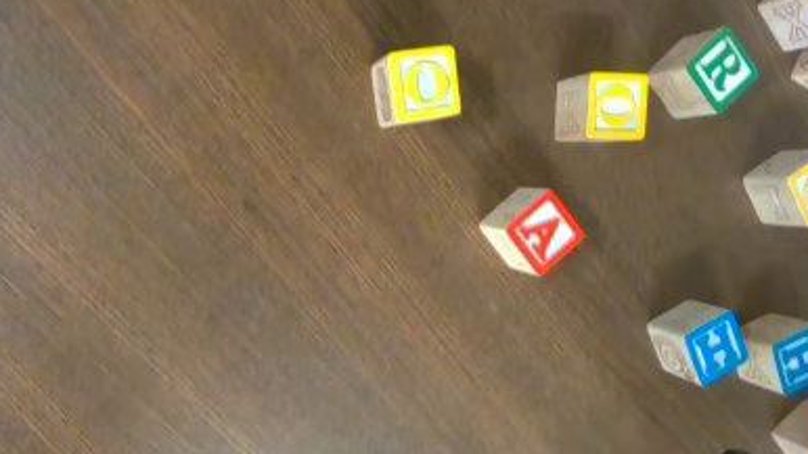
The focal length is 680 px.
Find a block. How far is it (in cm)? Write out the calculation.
Pixel: (530, 227)
Edges: (506, 201), (559, 260)
Size in the image = sqrt((559 - 506)**2 + (260 - 201)**2) = 79 px
Real size ~ 3.7 cm
Distance from the camera = focal length * real size / size in the image = 680 * 3.7 / 79 = 31.8 cm
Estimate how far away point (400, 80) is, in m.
0.29
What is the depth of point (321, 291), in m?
0.33
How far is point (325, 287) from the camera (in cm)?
33.1
